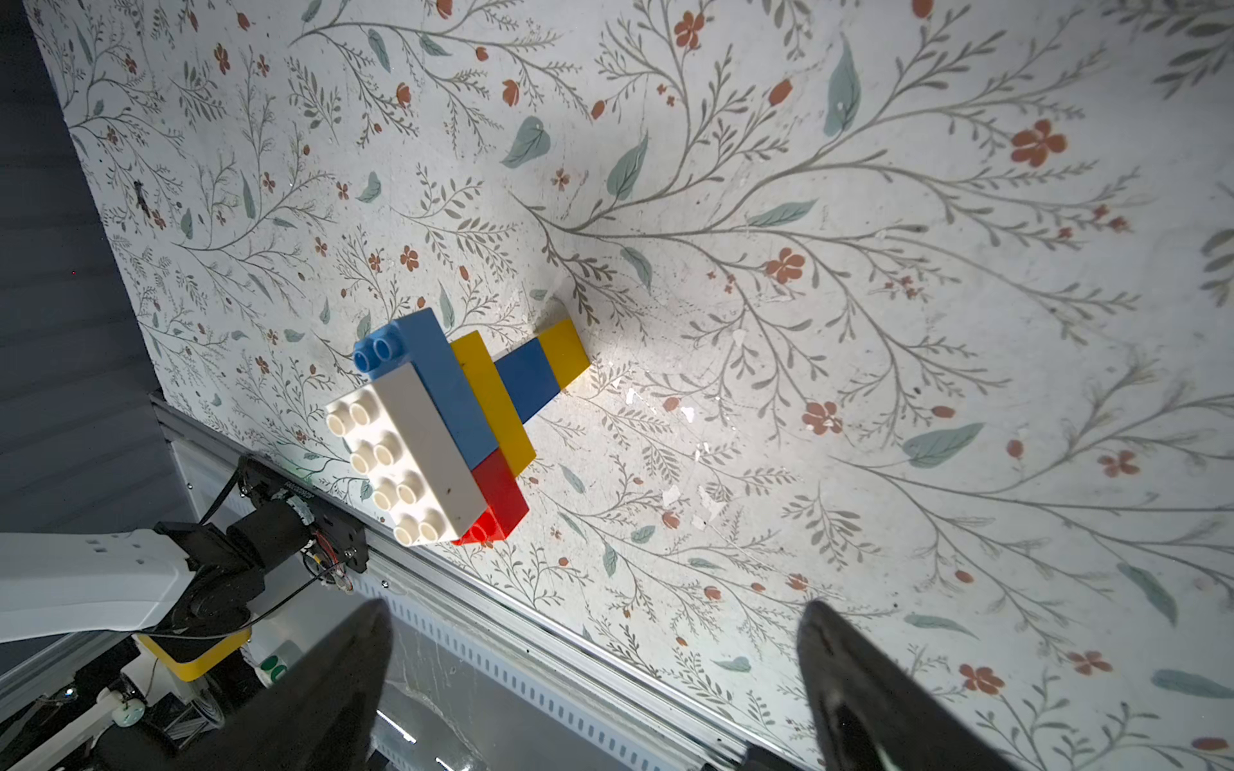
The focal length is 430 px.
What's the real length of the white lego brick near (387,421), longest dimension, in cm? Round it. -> That's around 6 cm.
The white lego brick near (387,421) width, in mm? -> That'd be about 35 mm.
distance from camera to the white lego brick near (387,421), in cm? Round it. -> The camera is 16 cm from the white lego brick near (387,421).
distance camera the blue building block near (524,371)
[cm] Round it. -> 22 cm, roughly.
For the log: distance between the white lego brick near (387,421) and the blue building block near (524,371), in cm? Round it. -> Around 8 cm, point to point.
